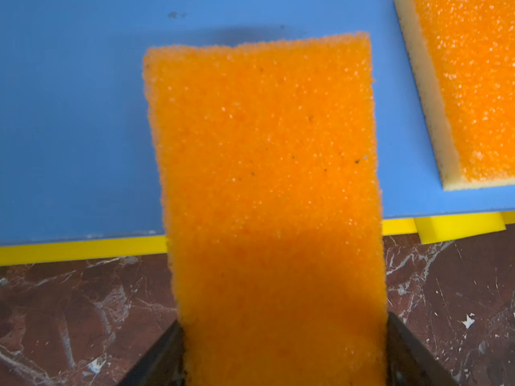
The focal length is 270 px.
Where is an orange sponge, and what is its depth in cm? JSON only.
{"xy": [266, 167], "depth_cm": 8.1}
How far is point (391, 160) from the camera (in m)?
0.14
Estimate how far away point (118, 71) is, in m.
0.13
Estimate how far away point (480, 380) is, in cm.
24.6
